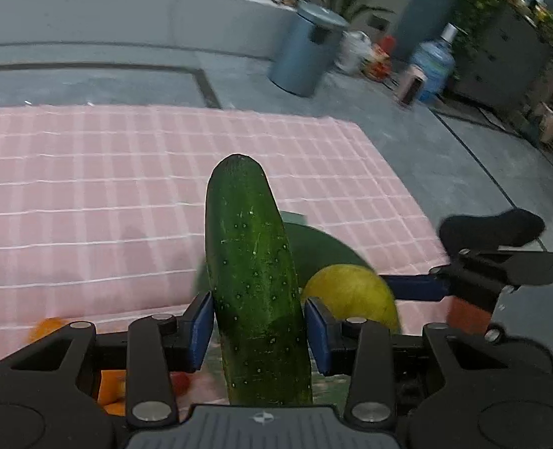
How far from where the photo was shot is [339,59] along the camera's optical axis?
1.992 metres

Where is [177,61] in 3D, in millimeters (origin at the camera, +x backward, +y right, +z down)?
(-1485, -429, -716)

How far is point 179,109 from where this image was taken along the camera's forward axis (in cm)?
54.3

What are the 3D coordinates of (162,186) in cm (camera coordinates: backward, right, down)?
(-43.2, -13.6, -4.6)

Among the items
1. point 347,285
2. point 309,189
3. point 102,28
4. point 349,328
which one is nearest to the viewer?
point 349,328

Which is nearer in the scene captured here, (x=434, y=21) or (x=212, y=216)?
(x=212, y=216)

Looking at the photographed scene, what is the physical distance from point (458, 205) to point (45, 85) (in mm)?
1772

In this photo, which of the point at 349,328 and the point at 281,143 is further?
the point at 281,143

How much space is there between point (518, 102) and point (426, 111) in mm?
1481

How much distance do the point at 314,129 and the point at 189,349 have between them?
59.0 centimetres

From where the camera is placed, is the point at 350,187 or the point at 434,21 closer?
the point at 350,187

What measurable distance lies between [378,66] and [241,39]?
91.3 cm

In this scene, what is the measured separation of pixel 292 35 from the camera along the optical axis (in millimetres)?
1463

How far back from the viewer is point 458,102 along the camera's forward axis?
2.701 m

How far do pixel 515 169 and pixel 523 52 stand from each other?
3.322 ft

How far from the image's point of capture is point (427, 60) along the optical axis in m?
2.059

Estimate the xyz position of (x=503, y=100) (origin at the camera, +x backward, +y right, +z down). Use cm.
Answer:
(-268.2, 199.2, -105.5)

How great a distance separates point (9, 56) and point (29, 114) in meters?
1.163

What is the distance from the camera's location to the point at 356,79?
81.70 inches

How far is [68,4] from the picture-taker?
3.819 feet

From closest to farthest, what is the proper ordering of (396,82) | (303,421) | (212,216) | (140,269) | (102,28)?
(303,421)
(212,216)
(140,269)
(102,28)
(396,82)

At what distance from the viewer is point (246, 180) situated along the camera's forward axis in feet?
0.530

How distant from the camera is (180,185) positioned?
44.3cm
